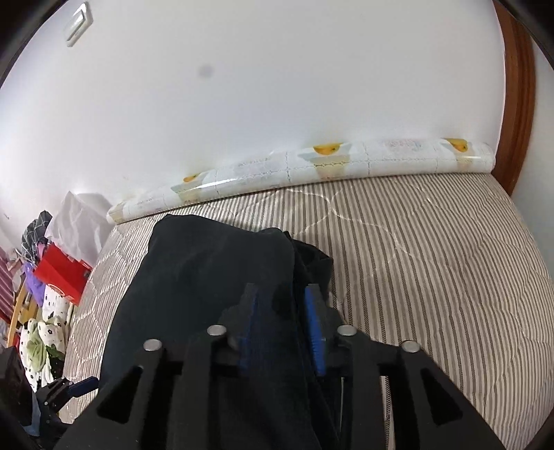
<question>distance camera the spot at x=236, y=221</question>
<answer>13.2 in, roughly.</answer>
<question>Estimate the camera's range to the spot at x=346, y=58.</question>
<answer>Approximately 8.9 in.</answer>
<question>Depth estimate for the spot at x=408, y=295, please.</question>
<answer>The depth is 7.6 in.</answer>
